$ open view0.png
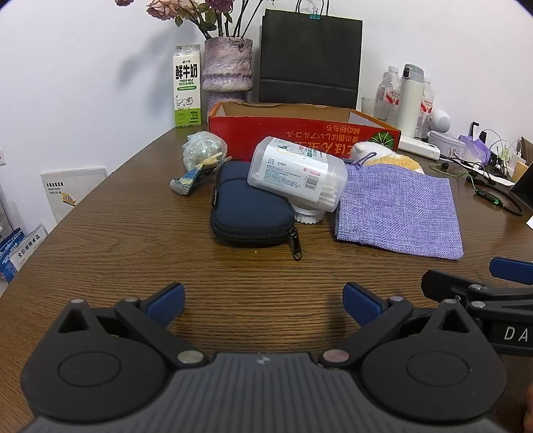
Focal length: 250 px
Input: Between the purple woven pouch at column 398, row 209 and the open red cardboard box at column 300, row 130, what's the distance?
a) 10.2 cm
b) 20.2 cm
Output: b) 20.2 cm
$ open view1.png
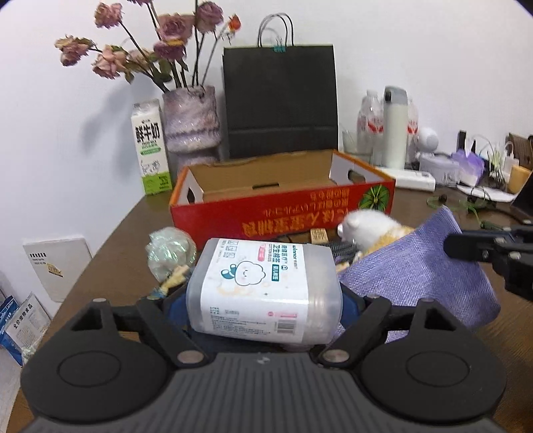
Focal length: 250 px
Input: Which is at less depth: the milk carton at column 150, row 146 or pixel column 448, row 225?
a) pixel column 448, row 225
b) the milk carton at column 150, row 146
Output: a) pixel column 448, row 225
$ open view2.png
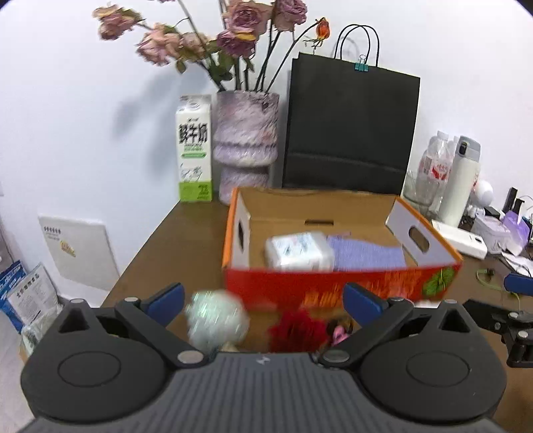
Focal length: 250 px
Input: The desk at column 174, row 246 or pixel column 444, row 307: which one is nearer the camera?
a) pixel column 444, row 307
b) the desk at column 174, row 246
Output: a) pixel column 444, row 307
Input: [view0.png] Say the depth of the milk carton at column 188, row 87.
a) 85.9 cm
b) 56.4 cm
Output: b) 56.4 cm
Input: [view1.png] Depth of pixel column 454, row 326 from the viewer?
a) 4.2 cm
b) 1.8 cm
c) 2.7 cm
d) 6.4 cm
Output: d) 6.4 cm
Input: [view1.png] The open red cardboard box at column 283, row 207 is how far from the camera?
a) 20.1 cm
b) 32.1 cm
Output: b) 32.1 cm
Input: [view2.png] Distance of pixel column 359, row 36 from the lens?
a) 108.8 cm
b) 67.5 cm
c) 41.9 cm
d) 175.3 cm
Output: c) 41.9 cm
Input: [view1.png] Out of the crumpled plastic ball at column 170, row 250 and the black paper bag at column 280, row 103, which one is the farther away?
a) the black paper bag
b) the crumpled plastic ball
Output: a) the black paper bag
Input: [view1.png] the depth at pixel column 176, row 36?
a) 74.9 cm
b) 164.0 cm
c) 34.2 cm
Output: c) 34.2 cm
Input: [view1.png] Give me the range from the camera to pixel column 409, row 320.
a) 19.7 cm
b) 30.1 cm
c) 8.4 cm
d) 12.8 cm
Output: c) 8.4 cm
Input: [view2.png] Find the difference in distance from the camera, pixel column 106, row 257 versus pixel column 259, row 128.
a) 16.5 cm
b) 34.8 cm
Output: b) 34.8 cm
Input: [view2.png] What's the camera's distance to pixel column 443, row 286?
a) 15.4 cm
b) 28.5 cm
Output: b) 28.5 cm
